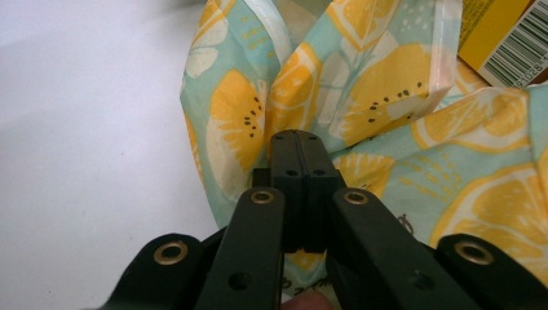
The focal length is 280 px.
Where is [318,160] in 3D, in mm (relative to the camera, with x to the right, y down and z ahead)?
(13, 2, 80)

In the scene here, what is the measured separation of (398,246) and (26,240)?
13.1 cm

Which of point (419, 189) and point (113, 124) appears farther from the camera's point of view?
point (113, 124)

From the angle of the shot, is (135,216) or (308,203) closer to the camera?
(308,203)

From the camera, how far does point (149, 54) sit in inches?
6.09

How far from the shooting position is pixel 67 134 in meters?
0.130

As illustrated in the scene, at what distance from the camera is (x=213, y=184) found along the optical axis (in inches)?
3.08

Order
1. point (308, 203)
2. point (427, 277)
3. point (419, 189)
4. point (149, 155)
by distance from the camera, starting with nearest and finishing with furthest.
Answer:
1. point (427, 277)
2. point (308, 203)
3. point (419, 189)
4. point (149, 155)

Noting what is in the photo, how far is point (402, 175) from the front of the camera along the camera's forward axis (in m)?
0.105

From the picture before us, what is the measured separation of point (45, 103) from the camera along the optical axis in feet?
0.456

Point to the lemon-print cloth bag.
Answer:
(388, 129)

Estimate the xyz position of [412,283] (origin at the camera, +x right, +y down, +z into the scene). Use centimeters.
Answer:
(2.3, 2.1, 4.6)

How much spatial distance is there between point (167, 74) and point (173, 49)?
0.74 inches

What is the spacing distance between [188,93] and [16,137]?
4.25 inches

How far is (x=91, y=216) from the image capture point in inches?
4.35

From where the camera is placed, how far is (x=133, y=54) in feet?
0.508

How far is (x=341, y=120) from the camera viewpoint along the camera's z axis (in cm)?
10.5

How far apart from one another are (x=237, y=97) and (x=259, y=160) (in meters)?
0.020
